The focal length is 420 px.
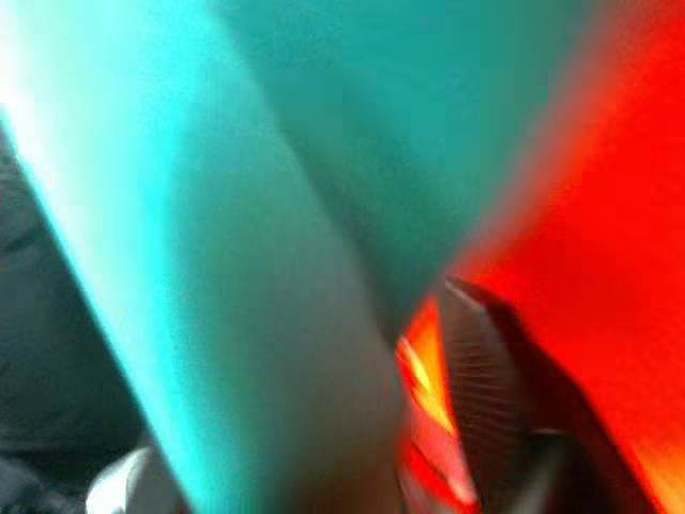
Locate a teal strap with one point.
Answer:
(268, 268)

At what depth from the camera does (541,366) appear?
6.5 cm

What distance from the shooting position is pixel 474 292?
0.268 feet

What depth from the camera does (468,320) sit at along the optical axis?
0.261 feet

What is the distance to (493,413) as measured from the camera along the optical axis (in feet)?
0.214

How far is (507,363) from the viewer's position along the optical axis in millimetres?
66
